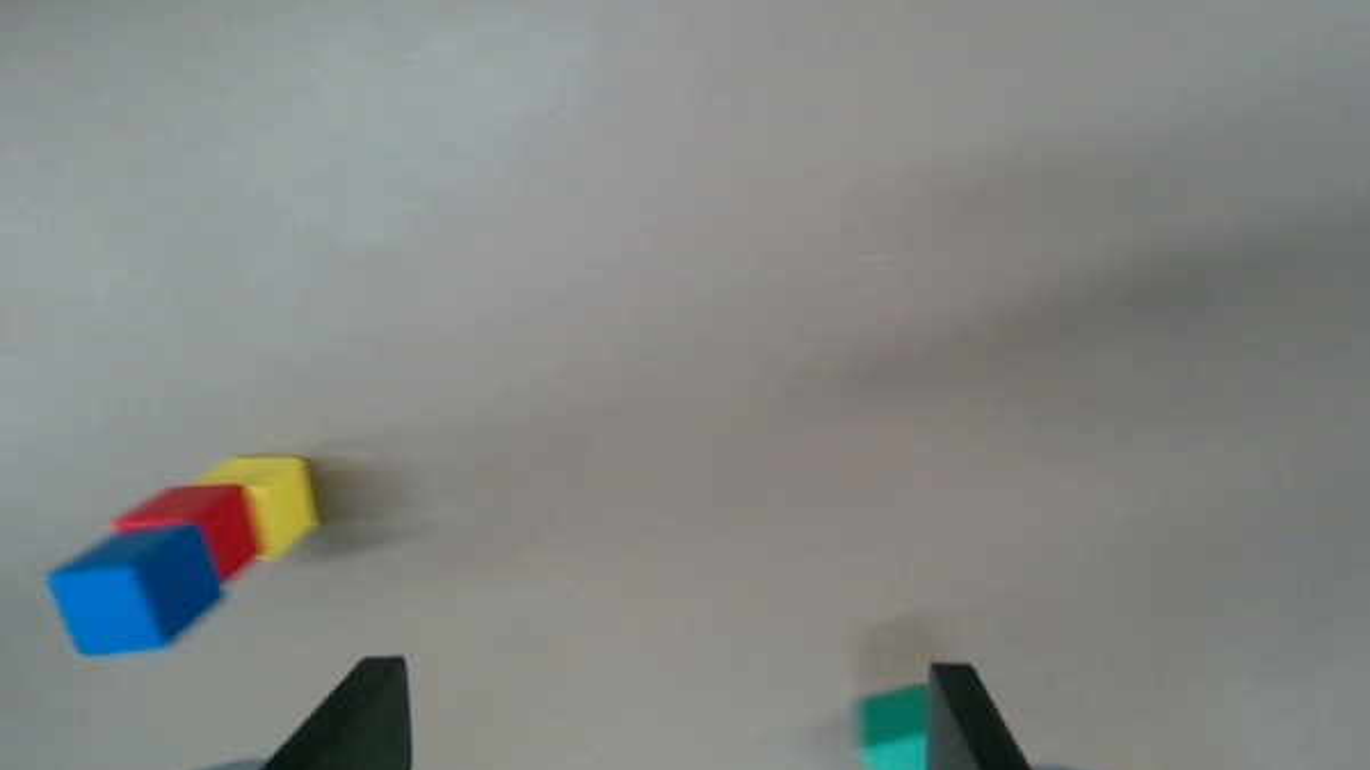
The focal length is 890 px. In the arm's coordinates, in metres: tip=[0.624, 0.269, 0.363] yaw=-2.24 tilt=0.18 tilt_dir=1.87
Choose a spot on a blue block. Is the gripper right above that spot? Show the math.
Blue block: at (140, 588)
Spot straight below the gripper: (775, 302)
Offset right in the image ≈ -0.302 m
Offset up in the image ≈ -0.114 m
Image right, in the arm's axes = (cos(yaw), sin(yaw)) = (cos(-2.24), sin(-2.24)) = (-0.620, -0.784)
Image up, in the arm's axes = (-sin(yaw), cos(yaw)) = (0.784, -0.620)
Move = offset right · image right + offset up · image up = -0.302 · (-0.620, -0.784) + (-0.114) · (0.784, -0.620) = (0.098, 0.307) m
Goal = tip + move = (0.624, 0.269) + (0.098, 0.307) = (0.722, 0.576) m
Distance to move = √(0.098² + 0.307²) = 0.322 m
Lined up (within 0.02 m)? 0.322 ≥ 0.02, so no
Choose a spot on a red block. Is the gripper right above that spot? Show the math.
Red block: at (211, 508)
Spot straight below the gripper: (775, 302)
Offset right in the image ≈ -0.309 m
Offset up in the image ≈ -0.101 m
Image right, in the arm's axes = (cos(yaw), sin(yaw)) = (cos(-2.24), sin(-2.24)) = (-0.620, -0.784)
Image up, in the arm's axes = (-sin(yaw), cos(yaw)) = (0.784, -0.620)
Move = offset right · image right + offset up · image up = -0.309 · (-0.620, -0.784) + (-0.101) · (0.784, -0.620) = (0.112, 0.305) m
Goal = tip + move = (0.624, 0.269) + (0.112, 0.305) = (0.736, 0.574) m
Distance to move = √(0.112² + 0.305²) = 0.325 m
Lined up (within 0.02 m)? 0.325 ≥ 0.02, so no
